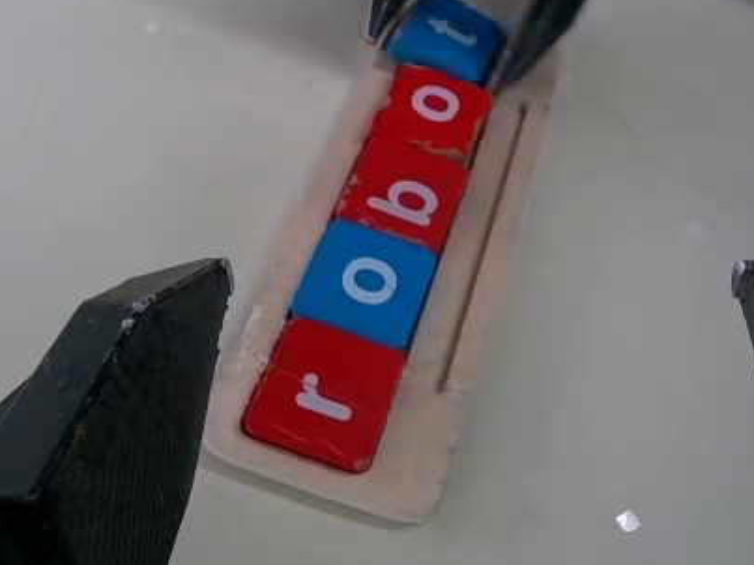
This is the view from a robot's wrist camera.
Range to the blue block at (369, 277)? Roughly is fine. 8 inches
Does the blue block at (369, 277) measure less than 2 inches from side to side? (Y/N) Y
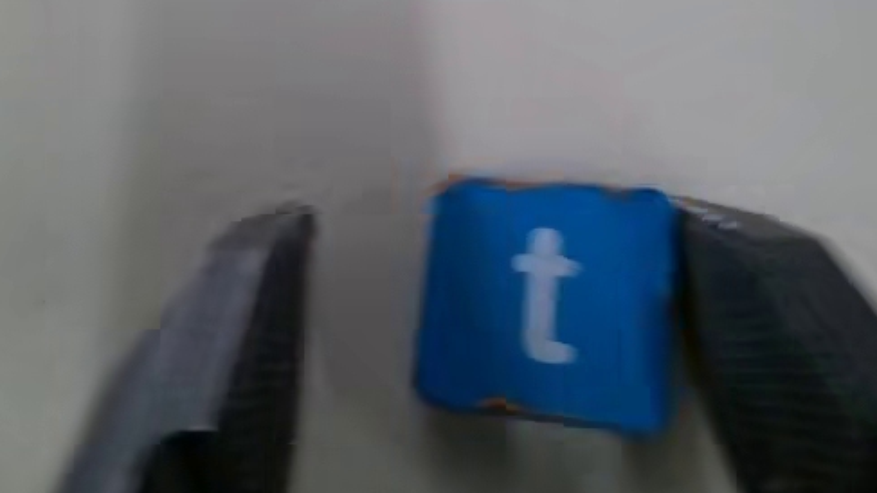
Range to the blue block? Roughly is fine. 3 inches
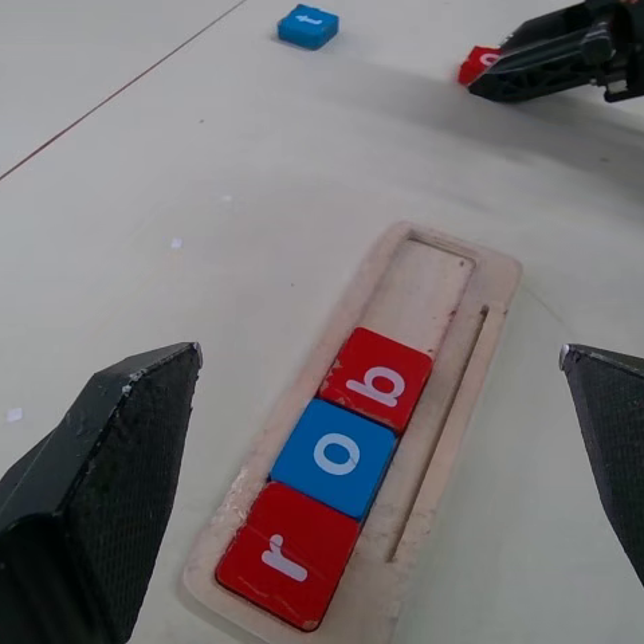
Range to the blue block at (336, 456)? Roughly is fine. 7 inches
